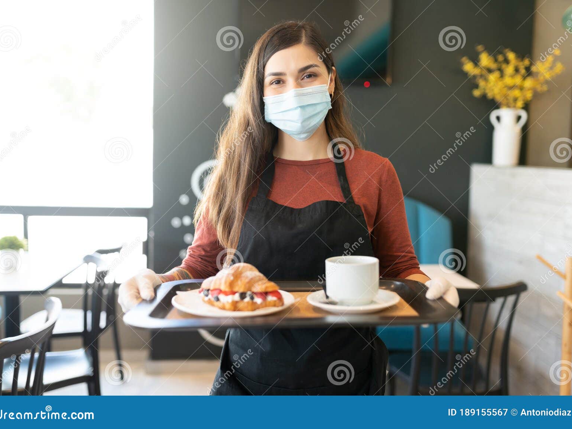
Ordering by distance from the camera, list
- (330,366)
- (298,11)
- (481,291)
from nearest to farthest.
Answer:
(330,366) → (481,291) → (298,11)

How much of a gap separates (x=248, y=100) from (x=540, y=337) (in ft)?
6.52

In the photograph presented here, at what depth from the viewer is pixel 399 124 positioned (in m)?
3.53

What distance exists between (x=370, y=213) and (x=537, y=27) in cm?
286

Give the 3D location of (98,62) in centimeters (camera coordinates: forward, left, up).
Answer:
(367, 133, 107)

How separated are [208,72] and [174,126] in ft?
1.41

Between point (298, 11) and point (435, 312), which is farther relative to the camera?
point (298, 11)

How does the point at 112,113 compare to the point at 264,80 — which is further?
the point at 112,113

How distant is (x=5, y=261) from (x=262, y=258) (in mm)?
1868

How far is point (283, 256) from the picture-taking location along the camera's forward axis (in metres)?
1.36

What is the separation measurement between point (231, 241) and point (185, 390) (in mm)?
2227

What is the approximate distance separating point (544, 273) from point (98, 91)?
10.1ft

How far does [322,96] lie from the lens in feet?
4.83

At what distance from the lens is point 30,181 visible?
12.2 feet

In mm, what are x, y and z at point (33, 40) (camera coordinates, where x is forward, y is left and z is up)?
(3625, 1769, 1214)

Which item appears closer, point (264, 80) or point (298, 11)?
point (264, 80)

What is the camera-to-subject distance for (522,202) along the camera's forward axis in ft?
9.40

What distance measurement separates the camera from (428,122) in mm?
3546

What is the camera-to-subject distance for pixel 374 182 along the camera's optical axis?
1.41 m

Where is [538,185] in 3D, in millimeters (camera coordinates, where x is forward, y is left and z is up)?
(2705, -1317, 149)

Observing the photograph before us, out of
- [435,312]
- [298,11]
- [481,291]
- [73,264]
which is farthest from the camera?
[298,11]

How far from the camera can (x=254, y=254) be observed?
1377 mm

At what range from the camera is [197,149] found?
3.50 metres
